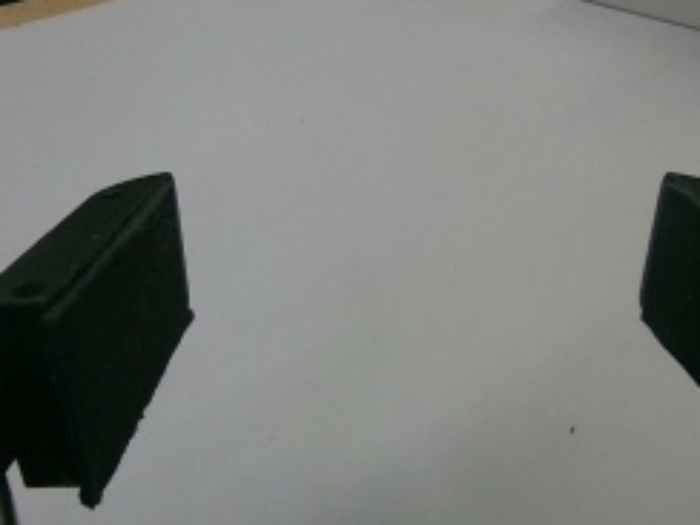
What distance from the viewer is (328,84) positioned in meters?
0.34

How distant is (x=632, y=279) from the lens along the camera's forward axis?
0.22 meters

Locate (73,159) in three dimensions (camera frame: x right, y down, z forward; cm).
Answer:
(-13.2, -4.9, 29.8)

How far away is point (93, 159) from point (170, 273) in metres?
0.23

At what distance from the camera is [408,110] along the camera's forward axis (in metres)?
0.32

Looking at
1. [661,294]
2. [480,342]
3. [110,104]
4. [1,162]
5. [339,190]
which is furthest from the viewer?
[110,104]

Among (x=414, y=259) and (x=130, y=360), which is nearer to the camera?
(x=130, y=360)

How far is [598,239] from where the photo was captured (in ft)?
0.79

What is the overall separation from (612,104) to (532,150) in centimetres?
6.3

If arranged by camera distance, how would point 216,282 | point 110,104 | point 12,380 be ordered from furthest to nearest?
point 110,104 > point 216,282 > point 12,380

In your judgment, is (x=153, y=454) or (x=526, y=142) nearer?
(x=153, y=454)

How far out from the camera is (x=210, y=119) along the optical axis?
0.32m

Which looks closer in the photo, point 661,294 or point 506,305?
point 661,294

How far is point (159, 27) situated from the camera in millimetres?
402

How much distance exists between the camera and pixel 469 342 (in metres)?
0.21

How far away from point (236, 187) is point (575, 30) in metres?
0.24

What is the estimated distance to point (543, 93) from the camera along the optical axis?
32.2 centimetres

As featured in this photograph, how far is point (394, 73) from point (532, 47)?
0.09 m

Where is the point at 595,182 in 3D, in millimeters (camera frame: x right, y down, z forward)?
(108, -35, 267)

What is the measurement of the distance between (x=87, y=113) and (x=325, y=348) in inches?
8.12

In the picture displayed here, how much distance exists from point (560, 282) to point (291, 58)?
218mm

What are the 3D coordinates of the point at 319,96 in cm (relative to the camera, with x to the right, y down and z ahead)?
(-1.6, -8.9, 33.1)

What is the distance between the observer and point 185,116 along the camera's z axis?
1.057 feet
